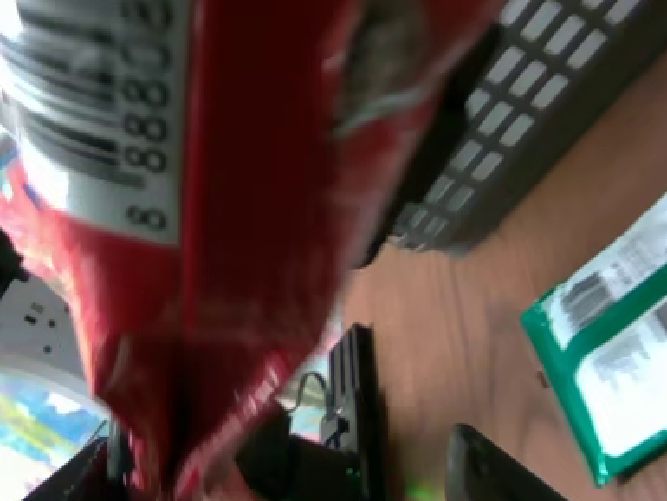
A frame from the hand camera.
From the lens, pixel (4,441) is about 53.2 in away.
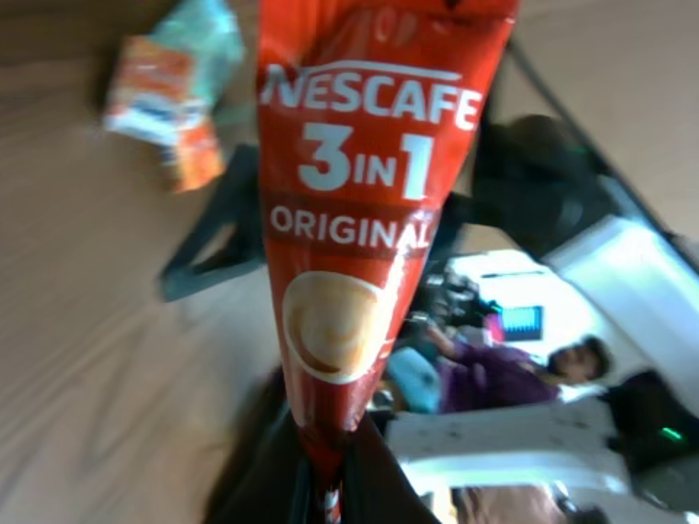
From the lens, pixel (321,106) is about 2.4 in away.
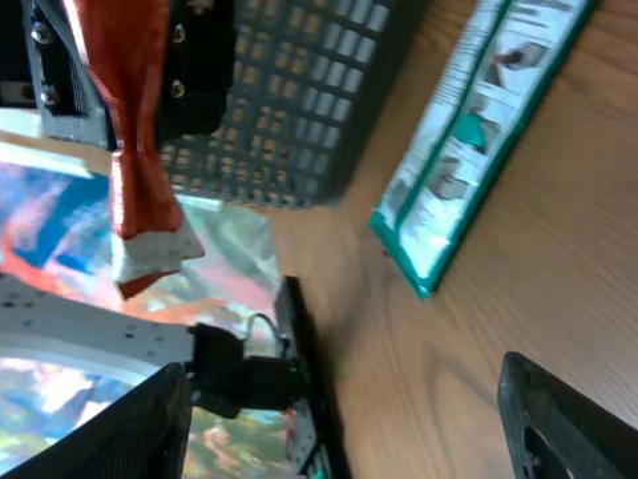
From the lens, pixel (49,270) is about 40.1 in away.
